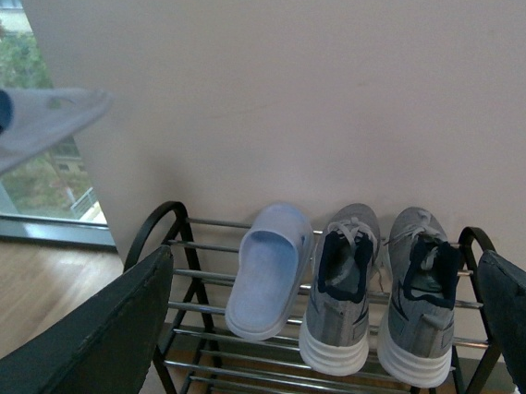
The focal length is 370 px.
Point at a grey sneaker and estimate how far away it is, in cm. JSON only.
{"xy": [416, 333], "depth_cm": 38.8}
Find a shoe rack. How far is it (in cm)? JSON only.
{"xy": [218, 362], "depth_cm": 81.6}
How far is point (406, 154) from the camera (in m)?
0.546
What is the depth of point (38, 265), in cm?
136.0
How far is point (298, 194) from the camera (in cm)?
60.6
